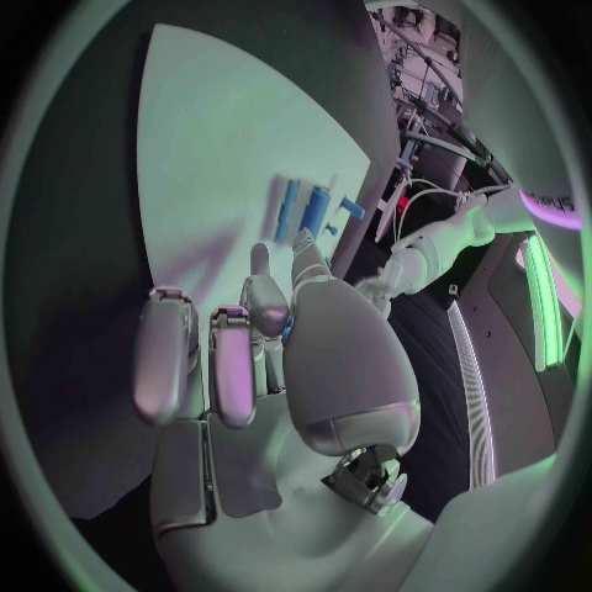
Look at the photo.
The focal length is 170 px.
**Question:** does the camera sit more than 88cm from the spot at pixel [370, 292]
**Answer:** No.

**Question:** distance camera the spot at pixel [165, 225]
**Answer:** 8.2cm from the camera.

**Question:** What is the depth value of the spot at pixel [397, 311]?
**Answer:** About 153.5cm from the camera.

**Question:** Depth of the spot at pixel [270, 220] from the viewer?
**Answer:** About 15.9cm from the camera.

